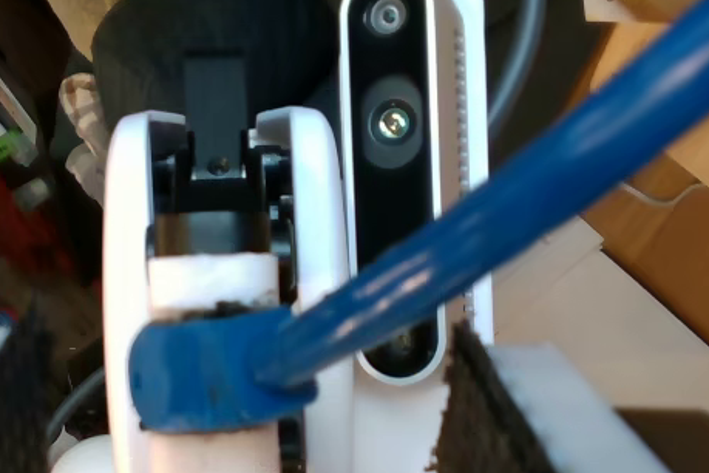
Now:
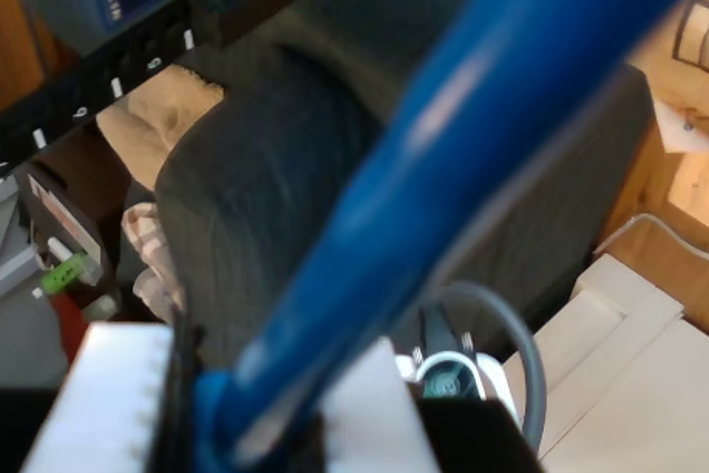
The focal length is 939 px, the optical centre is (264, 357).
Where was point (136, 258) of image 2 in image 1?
[71, 132]
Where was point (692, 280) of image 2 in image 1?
[615, 214]
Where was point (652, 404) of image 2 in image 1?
[562, 328]
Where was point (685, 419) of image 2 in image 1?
[591, 345]
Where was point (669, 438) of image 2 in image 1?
[574, 361]
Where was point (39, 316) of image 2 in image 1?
out of view
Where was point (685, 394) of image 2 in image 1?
[594, 322]
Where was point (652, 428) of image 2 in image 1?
[559, 351]
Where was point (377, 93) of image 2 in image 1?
out of view
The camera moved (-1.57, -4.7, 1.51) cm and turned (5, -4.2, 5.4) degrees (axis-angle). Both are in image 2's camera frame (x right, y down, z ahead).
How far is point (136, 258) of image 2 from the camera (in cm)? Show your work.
Same point in image 1: (71, 132)
Lens distortion: small
Without the rotation = (71, 132) rotated by (-5, 4.2, -5.4) degrees = (128, 235)
Disparity in y = 235 - 258 = -23 px
Pixels from centre = 235 - 357 = -122 px
Depth = (focal length * move down - pixels from centre * move ahead) / disparity = (939 * (-4.7) - (-122) * 1.51) / (-23) = (-4413.3 - (-184.22)) / (-23) = -4229.08 / (-23) = 183.9 cm
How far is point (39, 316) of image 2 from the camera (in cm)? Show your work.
Same point in image 1: out of view, so can't triangulate
Depth ≈ 400.1 cm
